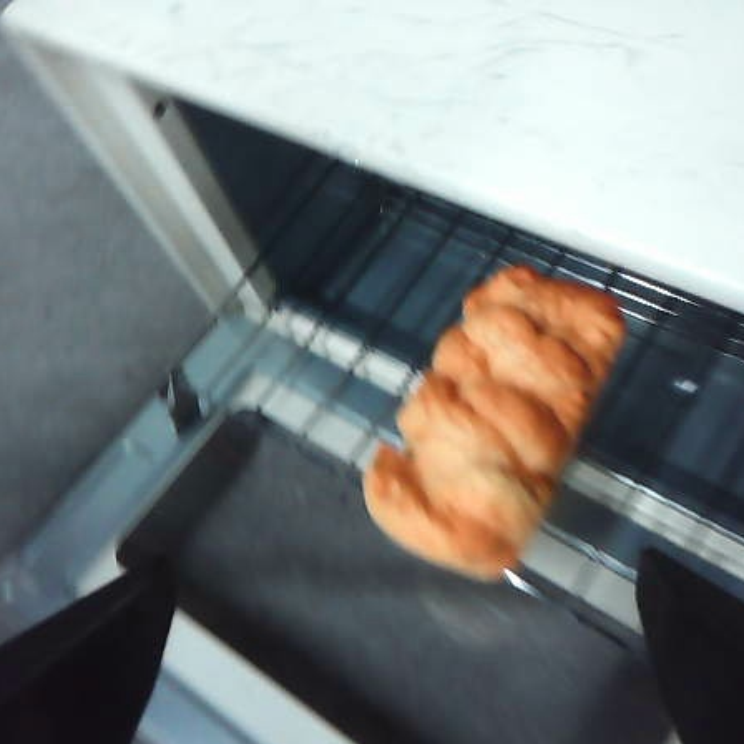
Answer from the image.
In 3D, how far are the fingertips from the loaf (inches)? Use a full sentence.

The distance separating the loaf from the fingertips is 4.2 in.

